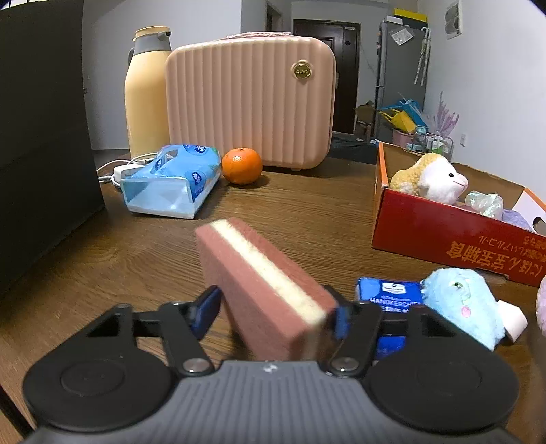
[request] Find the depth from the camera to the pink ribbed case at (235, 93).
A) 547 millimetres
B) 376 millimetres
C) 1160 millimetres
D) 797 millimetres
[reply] B
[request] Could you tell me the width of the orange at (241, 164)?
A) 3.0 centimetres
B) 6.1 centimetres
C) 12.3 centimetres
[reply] B
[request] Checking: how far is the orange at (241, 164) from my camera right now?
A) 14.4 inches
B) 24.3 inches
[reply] A
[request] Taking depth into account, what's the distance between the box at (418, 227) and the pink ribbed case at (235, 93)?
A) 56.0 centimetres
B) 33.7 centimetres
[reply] B
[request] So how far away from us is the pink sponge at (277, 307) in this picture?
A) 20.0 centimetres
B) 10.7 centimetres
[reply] B
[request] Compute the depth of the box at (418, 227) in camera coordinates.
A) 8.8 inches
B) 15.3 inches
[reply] A
